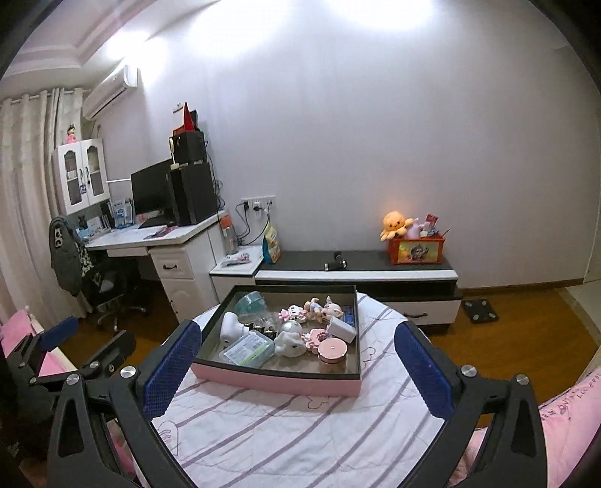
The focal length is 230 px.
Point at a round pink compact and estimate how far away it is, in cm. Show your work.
Position in the image: (332, 350)
Opposite edges: (317, 350), (347, 350)
Span in the image = 347 - 317 = 30 px
Actual span: about 4.5 cm
Depth = focal length * actual span / span in the image = 230 * 4.5 / 30 = 34.5 cm
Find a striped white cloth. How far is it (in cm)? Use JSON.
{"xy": [230, 436], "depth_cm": 24.7}
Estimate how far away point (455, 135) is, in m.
1.06
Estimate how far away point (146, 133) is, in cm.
145.6
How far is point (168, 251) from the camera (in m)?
1.18
